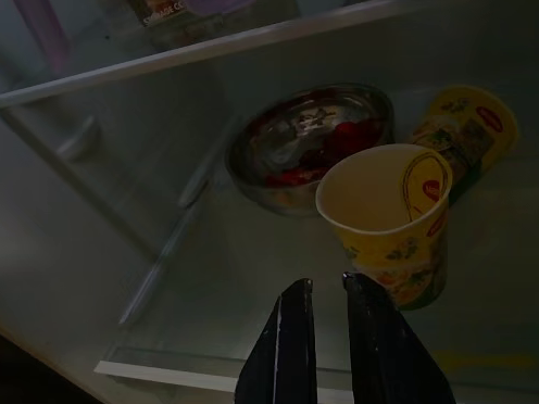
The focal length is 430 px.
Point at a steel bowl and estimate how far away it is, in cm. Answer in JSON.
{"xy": [308, 147], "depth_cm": 46.8}
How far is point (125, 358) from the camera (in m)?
0.407
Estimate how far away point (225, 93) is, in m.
0.564
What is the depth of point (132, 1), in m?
0.319
